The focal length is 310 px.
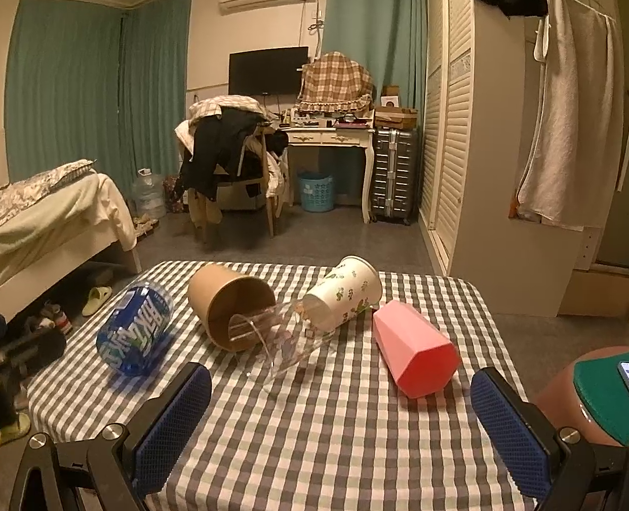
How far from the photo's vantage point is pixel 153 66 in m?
2.696

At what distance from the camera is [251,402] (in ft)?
0.883

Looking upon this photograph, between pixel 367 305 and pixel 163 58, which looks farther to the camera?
pixel 163 58

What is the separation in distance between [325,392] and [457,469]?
144 millimetres

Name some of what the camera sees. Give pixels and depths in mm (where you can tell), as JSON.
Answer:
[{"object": "white floral cup", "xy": [343, 291], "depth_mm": 357}, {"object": "bed", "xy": [13, 230]}, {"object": "brown paper cup", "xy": [229, 307]}, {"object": "pink faceted cup", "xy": [414, 349], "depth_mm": 251}, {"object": "clear plastic cup", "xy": [281, 342]}, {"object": "wardrobe", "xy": [484, 140], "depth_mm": 956}]

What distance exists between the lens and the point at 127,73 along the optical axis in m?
2.722

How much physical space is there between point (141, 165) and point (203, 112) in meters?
2.226

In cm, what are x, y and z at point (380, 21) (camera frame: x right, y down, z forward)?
(49.2, -199.7, 205.9)

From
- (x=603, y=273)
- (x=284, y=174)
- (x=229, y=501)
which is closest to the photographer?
(x=229, y=501)

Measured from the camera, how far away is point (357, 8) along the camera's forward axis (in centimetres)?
206.0

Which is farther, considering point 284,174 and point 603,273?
point 284,174

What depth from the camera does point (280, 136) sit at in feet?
6.249

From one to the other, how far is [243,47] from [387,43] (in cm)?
131.1

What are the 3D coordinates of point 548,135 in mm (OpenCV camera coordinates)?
(851, -469, 861)

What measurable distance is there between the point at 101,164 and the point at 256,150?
2299 mm

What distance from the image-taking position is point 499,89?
86.6 cm

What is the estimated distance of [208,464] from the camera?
0.669 ft

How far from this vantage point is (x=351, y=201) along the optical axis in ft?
8.709
